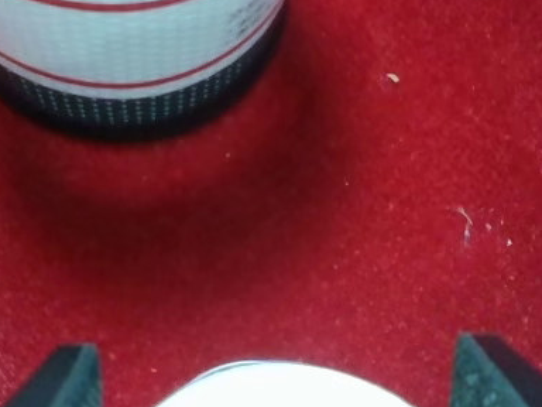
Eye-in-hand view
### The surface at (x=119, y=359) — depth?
0.194 metres or so.

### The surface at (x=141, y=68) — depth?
0.161 metres or so.

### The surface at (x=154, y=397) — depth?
0.194 metres or so.

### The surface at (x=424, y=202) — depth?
0.211 metres or so.

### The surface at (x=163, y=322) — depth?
0.197 metres or so.

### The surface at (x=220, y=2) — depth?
0.144 metres or so.

